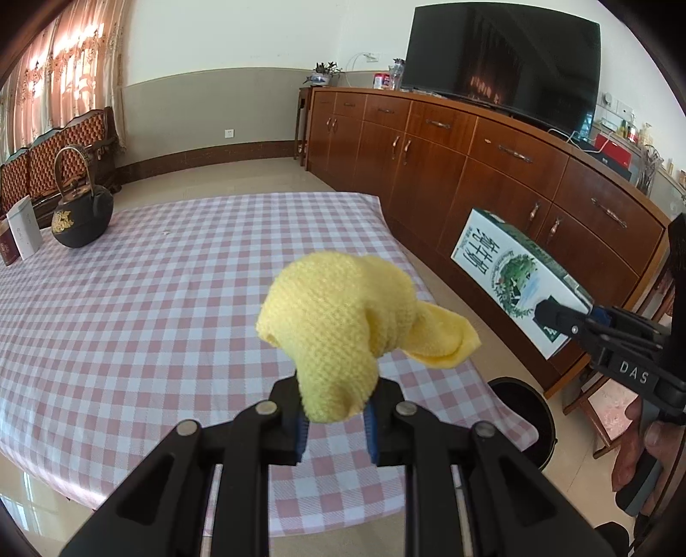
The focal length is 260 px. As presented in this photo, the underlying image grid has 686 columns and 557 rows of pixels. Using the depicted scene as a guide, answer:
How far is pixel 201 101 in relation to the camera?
5.494 ft

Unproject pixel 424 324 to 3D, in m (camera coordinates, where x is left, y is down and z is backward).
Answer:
(-0.043, 0.016, -0.120)

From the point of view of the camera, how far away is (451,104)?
0.772 metres

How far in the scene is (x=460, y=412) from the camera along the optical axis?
192mm

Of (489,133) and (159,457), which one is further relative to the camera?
(489,133)

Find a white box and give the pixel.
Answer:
(23,227)

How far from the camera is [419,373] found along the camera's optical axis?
222 millimetres

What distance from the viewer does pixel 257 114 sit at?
6.598 ft

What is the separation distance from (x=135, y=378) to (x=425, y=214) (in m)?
1.190

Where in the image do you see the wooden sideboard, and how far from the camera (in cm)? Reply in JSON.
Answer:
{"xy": [493, 171], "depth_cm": 73.9}

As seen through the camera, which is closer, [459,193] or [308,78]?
[459,193]

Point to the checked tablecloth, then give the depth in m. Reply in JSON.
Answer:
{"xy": [150, 300], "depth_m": 0.250}

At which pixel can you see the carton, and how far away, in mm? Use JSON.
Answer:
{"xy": [514, 278], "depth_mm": 167}

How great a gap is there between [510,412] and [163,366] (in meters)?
0.347

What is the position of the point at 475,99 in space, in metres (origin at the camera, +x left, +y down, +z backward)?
(-0.690, -0.949, -0.883)

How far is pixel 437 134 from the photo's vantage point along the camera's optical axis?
2.947 ft

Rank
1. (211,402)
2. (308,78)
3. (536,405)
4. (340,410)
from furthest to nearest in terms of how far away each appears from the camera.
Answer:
(308,78) → (536,405) → (211,402) → (340,410)

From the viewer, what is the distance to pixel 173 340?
0.217 meters

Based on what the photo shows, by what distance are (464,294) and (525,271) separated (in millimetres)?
962

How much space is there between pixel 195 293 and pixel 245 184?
1.782 metres

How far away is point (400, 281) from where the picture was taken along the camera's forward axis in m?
0.111
